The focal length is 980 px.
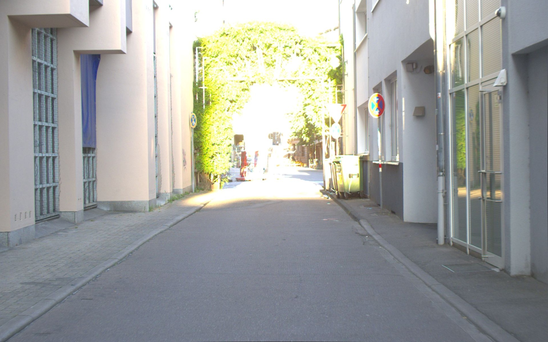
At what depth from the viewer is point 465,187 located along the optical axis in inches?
602

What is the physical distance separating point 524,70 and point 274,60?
29683mm

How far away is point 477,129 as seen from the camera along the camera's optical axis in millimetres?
13835

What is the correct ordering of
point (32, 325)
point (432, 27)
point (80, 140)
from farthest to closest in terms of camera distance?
point (80, 140)
point (432, 27)
point (32, 325)

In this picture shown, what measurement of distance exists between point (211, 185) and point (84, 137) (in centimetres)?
1972

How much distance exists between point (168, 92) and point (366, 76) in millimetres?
7214

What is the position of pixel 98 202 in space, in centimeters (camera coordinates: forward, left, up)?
(2388, 425, -86)

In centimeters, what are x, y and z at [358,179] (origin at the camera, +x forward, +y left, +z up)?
(2982, -263, -38)

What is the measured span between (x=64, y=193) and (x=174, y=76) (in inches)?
406

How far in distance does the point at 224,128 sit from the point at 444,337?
105 ft

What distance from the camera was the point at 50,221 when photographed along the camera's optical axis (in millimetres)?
18954

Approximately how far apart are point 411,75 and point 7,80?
872 centimetres

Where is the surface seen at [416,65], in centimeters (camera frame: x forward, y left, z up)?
(2037, -301, 212)

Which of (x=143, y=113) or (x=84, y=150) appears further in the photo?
(x=143, y=113)

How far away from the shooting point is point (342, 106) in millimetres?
38426

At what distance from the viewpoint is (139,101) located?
2483 centimetres

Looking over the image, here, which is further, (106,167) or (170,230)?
(106,167)

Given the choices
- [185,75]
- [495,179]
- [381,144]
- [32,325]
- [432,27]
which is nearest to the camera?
[32,325]

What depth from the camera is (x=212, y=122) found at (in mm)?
40257

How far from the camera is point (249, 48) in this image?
4026 centimetres

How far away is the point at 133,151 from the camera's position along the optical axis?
2486 cm

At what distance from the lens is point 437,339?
27.4 ft

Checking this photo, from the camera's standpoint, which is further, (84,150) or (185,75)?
(185,75)
